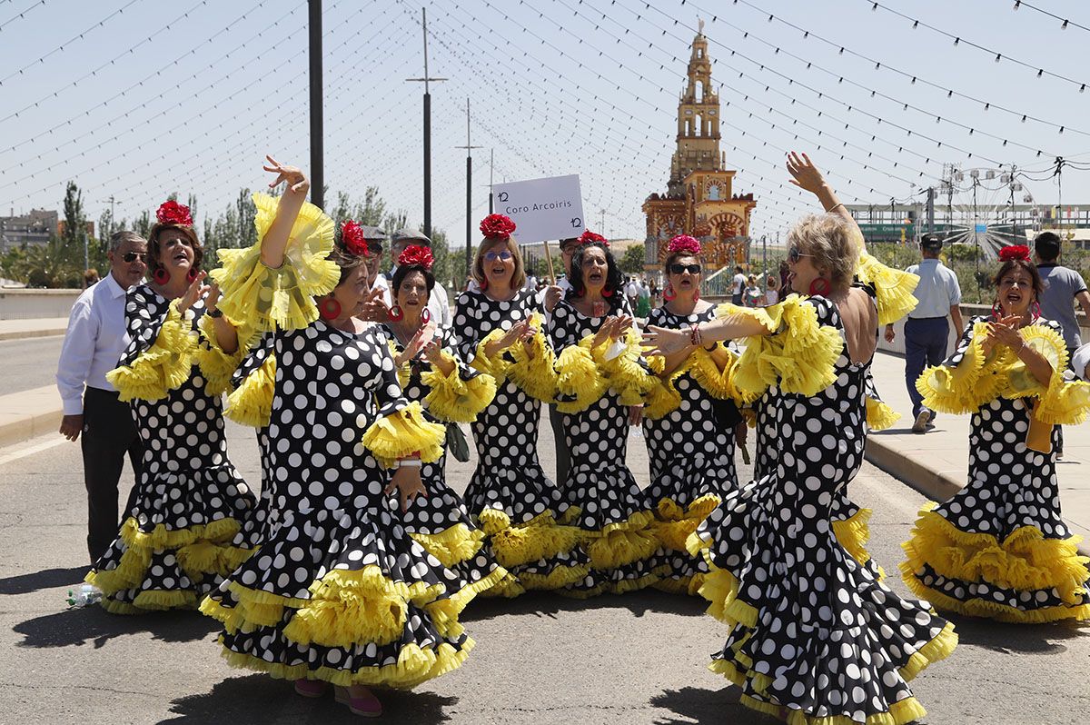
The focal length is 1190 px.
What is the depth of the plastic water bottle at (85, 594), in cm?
621.9
